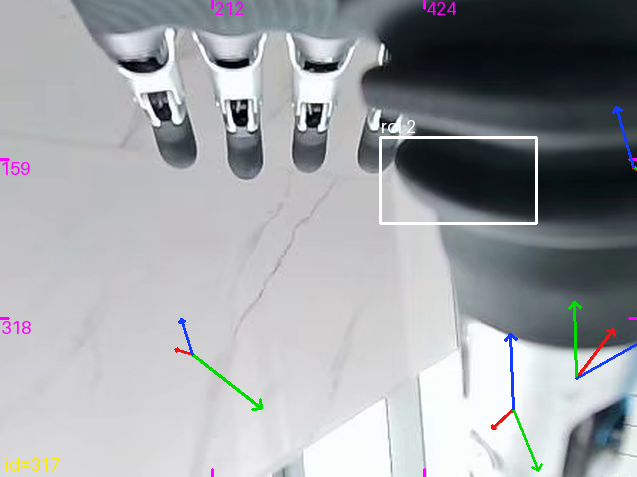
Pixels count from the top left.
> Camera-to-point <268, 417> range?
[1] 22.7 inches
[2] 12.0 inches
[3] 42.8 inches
[3]
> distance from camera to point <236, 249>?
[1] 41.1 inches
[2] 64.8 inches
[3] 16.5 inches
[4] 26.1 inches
[1]
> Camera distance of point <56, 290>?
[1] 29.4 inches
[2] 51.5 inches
[1]
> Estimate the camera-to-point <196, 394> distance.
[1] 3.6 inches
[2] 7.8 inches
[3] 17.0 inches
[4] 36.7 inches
[4]
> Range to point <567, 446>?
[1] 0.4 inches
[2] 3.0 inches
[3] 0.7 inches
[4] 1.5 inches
[2]
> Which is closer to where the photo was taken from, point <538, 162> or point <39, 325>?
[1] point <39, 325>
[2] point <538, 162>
[2]
